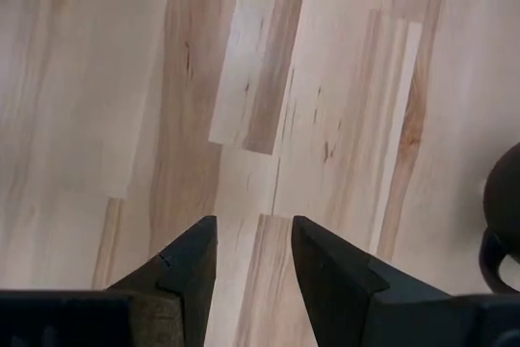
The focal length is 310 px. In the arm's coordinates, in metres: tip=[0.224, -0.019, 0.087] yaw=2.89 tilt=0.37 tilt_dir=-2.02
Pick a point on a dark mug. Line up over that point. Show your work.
Dark mug: pixel (509, 199)
Where the gripper would land: (234, 207)
Offset right in the picture: about 0.166 m
Offset up in the picture: about 0.005 m
Picture right, in the arm's axes = (cos(yaw), sin(yaw)) = (cos(2.89), sin(2.89)) = (-0.969, 0.249)
Picture up, in the arm's axes = (-sin(yaw), cos(yaw)) = (-0.249, -0.969)
Move = offset right * picture right + offset up * picture up = 0.166 * (-0.969, 0.249) + 0.005 * (-0.249, -0.969) = (-0.162, 0.036) m
Target = tip + move = (0.224, -0.019) + (-0.162, 0.036) = (0.062, 0.017) m
Distance to move = sqrt((-0.162)^2 + 0.036^2) = 0.166 m
Already lined up (within 0.02 m)? 0.166 >= 0.02, so no
